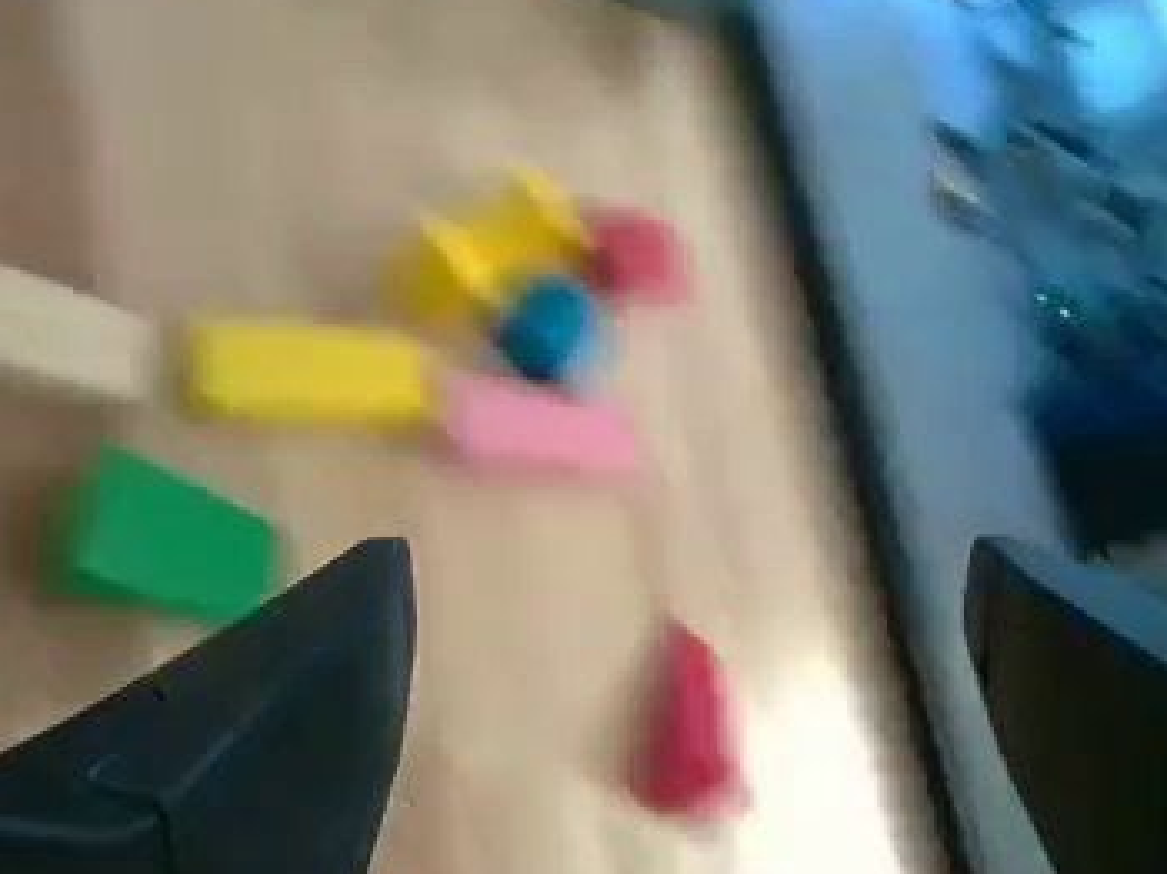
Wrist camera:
estimated width of the yellow block at column 271, row 371: 2.7 centimetres
breadth of the green wedge block at column 168, row 548: 3.0 centimetres
farther of the yellow block at column 271, row 371 and the pink bar at column 518, row 428: The pink bar
Euclidean the yellow block at column 271, row 371–the green wedge block at column 168, row 548: 5.7 centimetres
